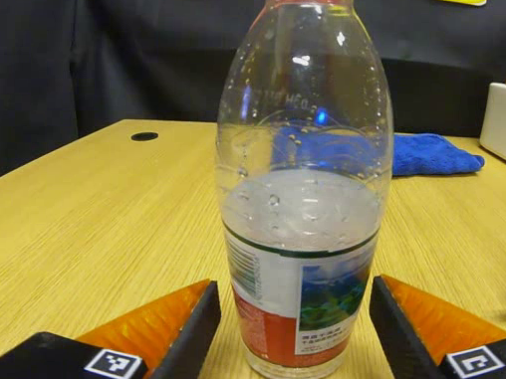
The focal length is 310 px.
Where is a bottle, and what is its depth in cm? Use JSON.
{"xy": [304, 108], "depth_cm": 8.2}
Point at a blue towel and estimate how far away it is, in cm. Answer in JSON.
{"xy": [427, 156], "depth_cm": 43.4}
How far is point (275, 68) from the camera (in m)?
0.082
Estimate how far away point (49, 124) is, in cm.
59.3
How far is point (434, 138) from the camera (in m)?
0.519
